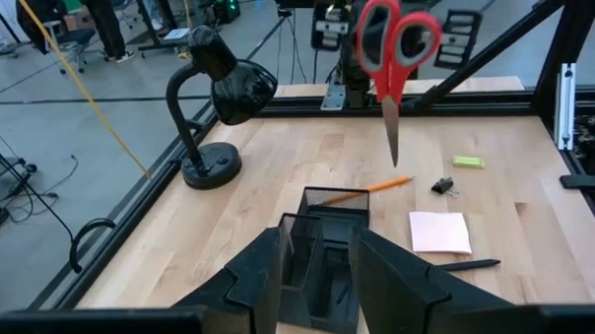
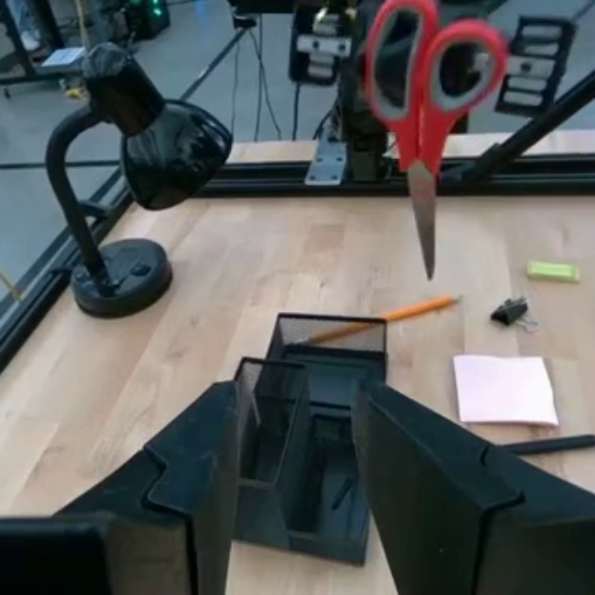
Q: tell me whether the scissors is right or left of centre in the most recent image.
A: Right.
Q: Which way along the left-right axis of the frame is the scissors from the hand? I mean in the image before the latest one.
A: Right.
